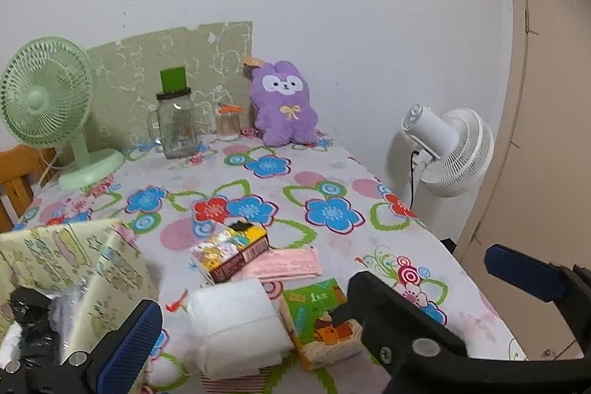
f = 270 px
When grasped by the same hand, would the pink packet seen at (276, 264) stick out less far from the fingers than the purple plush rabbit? yes
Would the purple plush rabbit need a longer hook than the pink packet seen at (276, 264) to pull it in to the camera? yes
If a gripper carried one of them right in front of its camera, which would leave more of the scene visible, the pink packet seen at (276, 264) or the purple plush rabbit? the pink packet
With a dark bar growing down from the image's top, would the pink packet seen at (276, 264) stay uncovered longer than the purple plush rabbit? yes
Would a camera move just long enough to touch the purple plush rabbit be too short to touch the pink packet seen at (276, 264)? no
